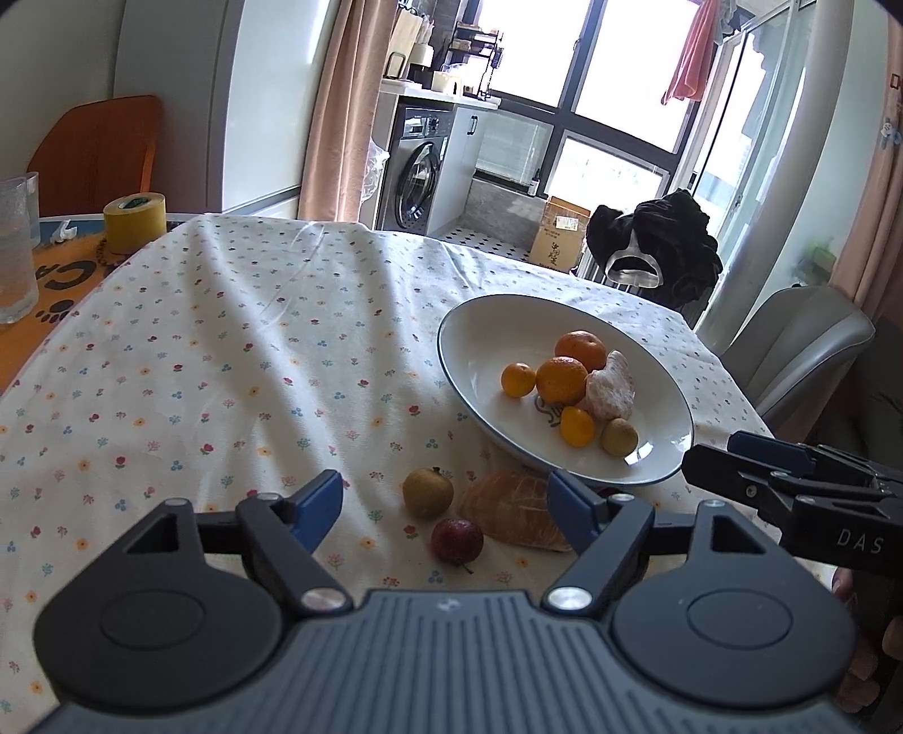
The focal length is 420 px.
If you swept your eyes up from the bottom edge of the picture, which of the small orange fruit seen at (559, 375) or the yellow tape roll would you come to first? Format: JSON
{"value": "the small orange fruit"}
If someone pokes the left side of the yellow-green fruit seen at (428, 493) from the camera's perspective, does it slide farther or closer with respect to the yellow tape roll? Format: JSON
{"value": "farther"}
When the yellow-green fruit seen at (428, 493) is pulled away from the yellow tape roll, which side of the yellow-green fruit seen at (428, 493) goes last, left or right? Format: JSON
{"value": "left"}
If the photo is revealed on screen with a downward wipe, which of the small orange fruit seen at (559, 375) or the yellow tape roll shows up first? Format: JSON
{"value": "the yellow tape roll"}
